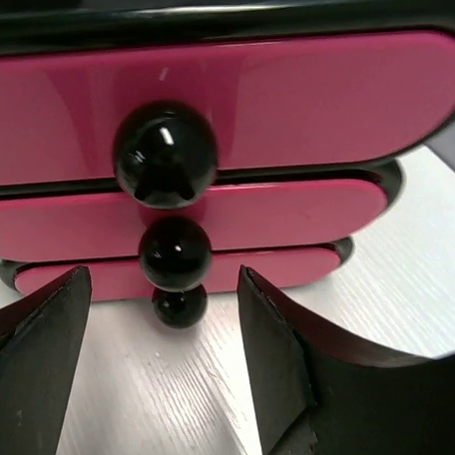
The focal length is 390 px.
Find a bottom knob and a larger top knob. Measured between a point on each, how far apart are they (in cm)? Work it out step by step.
Bottom knob: at (181, 310), depth: about 19.9 cm
Larger top knob: at (165, 154), depth: about 11.2 cm
Offset in the image plane: about 6.2 cm
Depth offset = 19.9 - 11.2 = 8.7 cm
Straight-line distance = sqrt(offset in the image plane^2 + depth offset^2) = sqrt(6.2^2 + 8.7^2) = 10.7 cm
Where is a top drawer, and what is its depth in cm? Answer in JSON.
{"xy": [340, 99], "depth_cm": 11.5}
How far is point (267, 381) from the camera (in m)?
0.103
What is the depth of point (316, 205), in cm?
16.2
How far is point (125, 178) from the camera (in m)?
0.120
